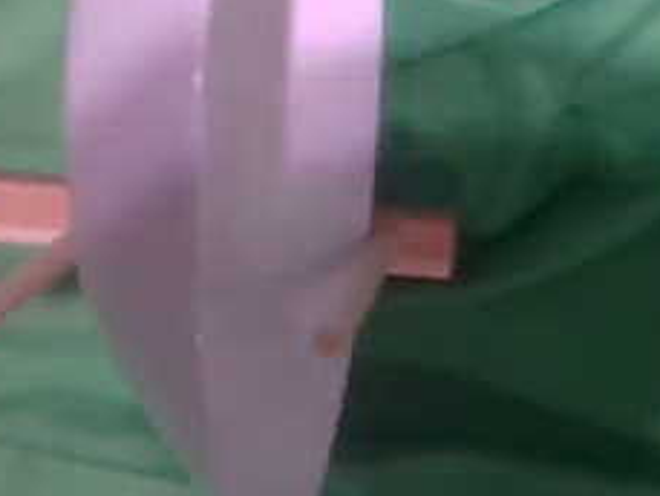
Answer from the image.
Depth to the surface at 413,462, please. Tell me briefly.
Close to 43.9 cm.

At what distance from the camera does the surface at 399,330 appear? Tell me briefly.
Roughly 42.7 cm.

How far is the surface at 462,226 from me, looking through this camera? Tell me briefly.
41.5 cm from the camera.

